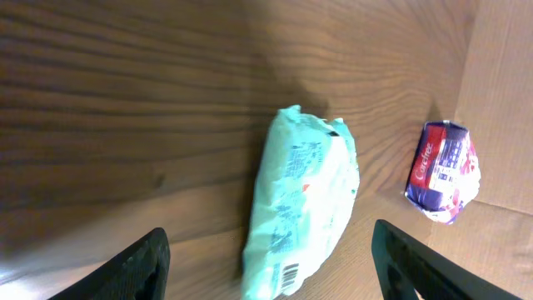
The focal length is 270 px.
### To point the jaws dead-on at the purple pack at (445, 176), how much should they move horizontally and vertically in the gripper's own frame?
It's 24.4 cm right and 11.4 cm down.

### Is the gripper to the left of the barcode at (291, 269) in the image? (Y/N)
Y.

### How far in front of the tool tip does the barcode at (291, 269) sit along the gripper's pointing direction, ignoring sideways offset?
Roughly 3.2 cm.

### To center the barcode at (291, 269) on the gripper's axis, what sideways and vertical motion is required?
Go 1.5 cm right and 4.7 cm down.

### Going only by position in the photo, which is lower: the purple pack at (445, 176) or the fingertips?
The fingertips are lower in the photo.

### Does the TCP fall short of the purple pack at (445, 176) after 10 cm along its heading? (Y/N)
Y.

